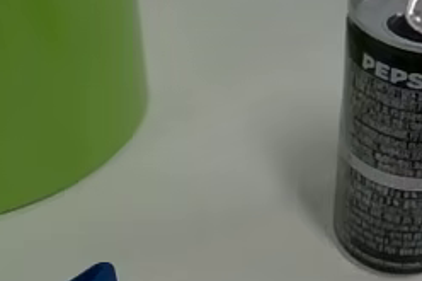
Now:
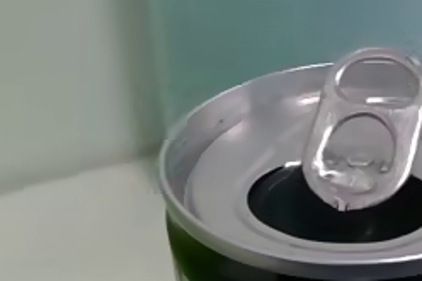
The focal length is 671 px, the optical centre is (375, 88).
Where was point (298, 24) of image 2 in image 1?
out of view
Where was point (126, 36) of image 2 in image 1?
out of view
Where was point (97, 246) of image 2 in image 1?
out of view
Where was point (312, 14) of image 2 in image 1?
out of view
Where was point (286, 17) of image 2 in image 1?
out of view
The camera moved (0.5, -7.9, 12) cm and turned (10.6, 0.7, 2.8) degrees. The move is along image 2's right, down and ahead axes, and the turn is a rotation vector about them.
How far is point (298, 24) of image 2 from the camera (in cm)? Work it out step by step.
In image 1: out of view, so can't triangulate
Depth by eye ≈ 27.7 cm
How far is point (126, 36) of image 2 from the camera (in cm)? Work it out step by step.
In image 1: out of view, so can't triangulate
Depth by eye ≈ 38.9 cm
